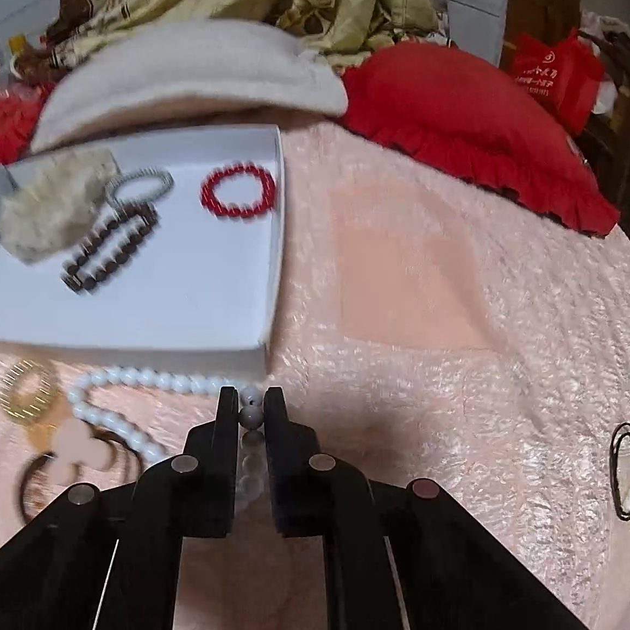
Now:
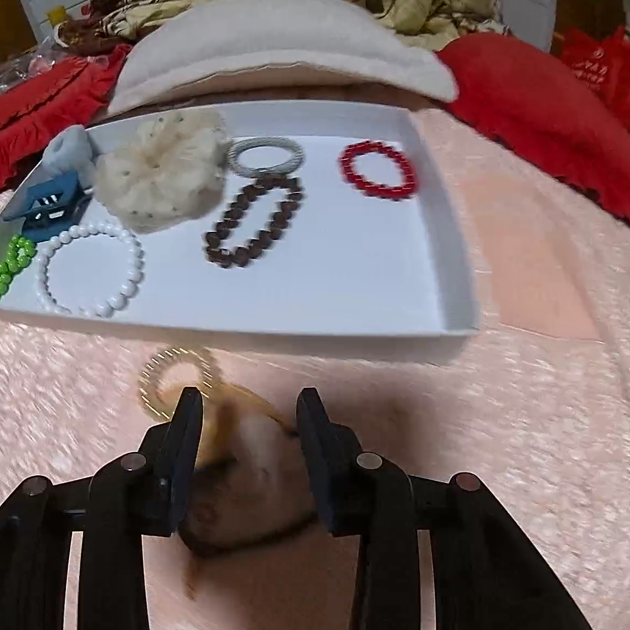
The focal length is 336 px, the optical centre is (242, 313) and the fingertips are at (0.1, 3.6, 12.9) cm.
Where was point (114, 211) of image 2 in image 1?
[7, 245]
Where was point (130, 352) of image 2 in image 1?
[4, 365]
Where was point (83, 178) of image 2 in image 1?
out of view
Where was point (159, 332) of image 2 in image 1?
[24, 348]
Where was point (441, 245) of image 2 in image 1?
[275, 262]
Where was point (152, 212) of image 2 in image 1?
[34, 246]
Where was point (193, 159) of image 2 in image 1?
[67, 198]
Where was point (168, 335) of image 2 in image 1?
[31, 351]
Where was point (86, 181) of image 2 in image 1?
out of view
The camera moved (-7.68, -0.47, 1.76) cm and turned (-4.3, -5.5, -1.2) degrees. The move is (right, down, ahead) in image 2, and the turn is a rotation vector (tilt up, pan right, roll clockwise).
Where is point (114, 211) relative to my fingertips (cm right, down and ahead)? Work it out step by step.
In image 1: (7, 245)
Lens distortion: too large to triangulate
Depth: about 20.5 cm
Right of the camera: about -8.6 cm
Down from the camera: about -6.8 cm
Offset = (right, down, depth) - fingertips = (-8.6, -6.8, 20.5) - (0.1, 3.6, 12.9) = (-8.7, -10.4, 7.6) cm
Is that point where the fingertips would close? no
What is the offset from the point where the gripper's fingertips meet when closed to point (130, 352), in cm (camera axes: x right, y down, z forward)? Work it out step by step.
In image 1: (4, 365)
Lens distortion: too large to triangulate
Depth: about 17.2 cm
Right of the camera: about -6.0 cm
Down from the camera: about 2.1 cm
Offset = (right, down, depth) - fingertips = (-6.0, 2.1, 17.2) - (0.1, 3.6, 12.9) = (-6.1, -1.5, 4.3) cm
Is that point where the fingertips would close? no
